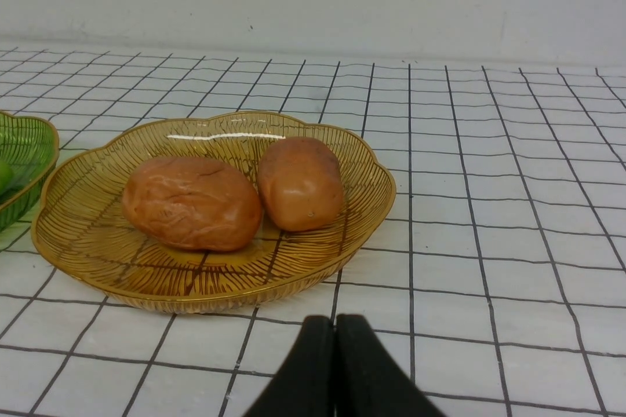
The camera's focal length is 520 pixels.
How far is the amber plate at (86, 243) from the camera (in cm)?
34.1
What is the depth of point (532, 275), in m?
0.355
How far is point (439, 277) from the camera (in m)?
0.354
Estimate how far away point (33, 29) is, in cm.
78.2
